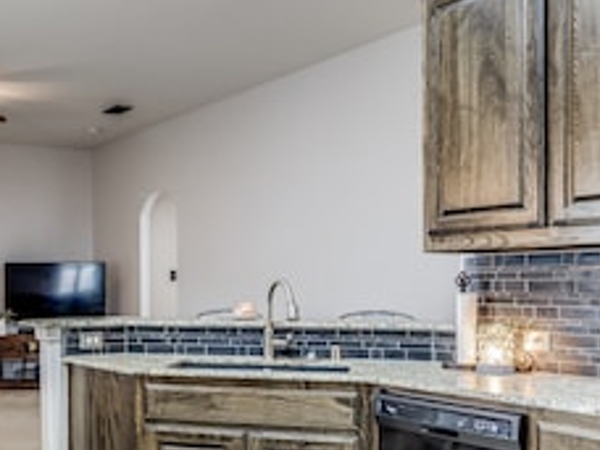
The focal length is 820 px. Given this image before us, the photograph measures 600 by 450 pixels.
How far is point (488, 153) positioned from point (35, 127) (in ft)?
20.8

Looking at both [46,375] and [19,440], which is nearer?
[46,375]

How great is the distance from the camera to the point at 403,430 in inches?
111

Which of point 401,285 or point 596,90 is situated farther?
point 401,285

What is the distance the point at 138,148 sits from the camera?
351 inches

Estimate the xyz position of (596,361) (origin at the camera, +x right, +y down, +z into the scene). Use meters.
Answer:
(0.95, 0.47, 3.01)

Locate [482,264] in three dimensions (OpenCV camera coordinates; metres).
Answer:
(0.67, 0.16, 3.40)

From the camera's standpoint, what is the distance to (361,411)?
294 centimetres

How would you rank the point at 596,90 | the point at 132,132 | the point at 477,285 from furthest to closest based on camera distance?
1. the point at 132,132
2. the point at 477,285
3. the point at 596,90

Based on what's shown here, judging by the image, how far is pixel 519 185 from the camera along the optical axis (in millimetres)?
2935

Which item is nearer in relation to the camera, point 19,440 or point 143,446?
point 143,446

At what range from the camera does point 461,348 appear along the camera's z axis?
3268 millimetres

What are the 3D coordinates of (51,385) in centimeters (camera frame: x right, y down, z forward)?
(-113, 73, 356)

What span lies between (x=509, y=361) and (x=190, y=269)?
511 cm

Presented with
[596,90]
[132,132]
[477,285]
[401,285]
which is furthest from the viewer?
[132,132]

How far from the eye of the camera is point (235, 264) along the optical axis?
7.30 m

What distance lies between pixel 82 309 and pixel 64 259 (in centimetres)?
80

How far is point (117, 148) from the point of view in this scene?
937 centimetres

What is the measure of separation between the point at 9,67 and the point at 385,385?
429 cm

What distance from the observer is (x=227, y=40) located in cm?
576

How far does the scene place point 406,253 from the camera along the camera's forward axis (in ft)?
18.9

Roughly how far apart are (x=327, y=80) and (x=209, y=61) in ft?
2.94

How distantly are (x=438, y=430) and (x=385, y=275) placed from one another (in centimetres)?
321
